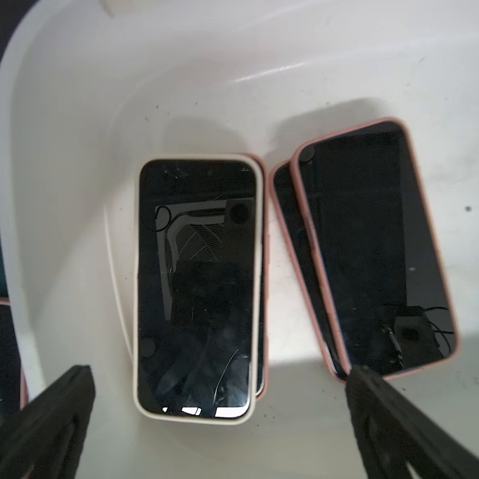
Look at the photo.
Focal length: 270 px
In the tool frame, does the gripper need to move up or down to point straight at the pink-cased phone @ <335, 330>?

down

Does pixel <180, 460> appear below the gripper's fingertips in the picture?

yes

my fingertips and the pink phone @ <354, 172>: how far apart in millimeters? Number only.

133

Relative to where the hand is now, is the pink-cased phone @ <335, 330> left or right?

right

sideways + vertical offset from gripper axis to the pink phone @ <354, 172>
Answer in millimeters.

80 to the right; 45 up

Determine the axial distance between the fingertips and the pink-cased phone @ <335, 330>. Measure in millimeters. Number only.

61

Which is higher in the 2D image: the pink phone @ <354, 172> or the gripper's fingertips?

the pink phone @ <354, 172>

